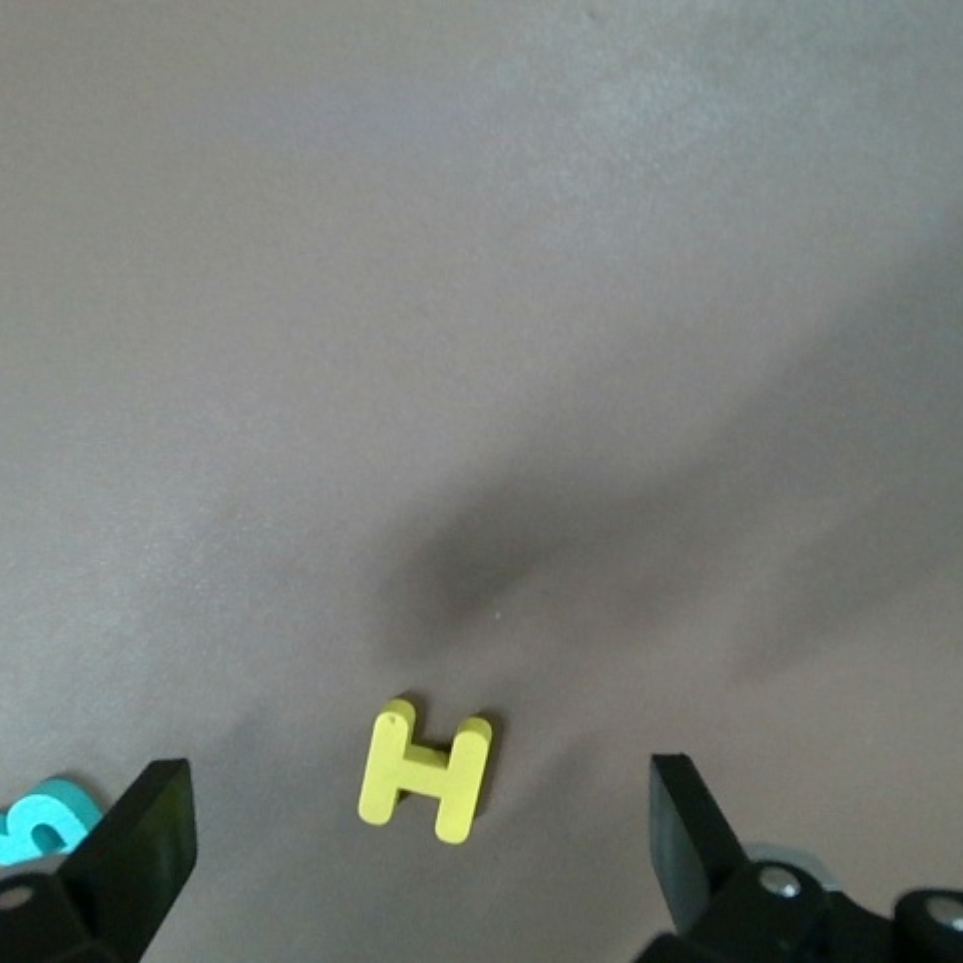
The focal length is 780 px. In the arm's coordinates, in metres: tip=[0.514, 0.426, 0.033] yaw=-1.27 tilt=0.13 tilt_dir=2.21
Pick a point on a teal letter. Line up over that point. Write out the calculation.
Teal letter: at (31, 823)
Going straight down, the gripper lands at: (446, 696)
Offset right in the picture ~ -0.112 m
Offset up in the picture ~ -0.037 m
Picture right, in the arm's axes = (cos(yaw), sin(yaw)) = (cos(-1.27), sin(-1.27)) = (0.296, -0.955)
Picture up, in the arm's axes = (-sin(yaw), cos(yaw)) = (0.955, 0.296)
Move = offset right * picture right + offset up * picture up = -0.112 * (0.296, -0.955) + (-0.037) * (0.955, 0.296) = (-0.068, 0.096) m
New position = tip + move = (0.514, 0.426) + (-0.068, 0.096) = (0.446, 0.522) m
Length of the move = sqrt((-0.068)**2 + 0.096**2) = 0.118 m
Lined up to begin with (within 0.02 m)? 0.118 >= 0.02, so no
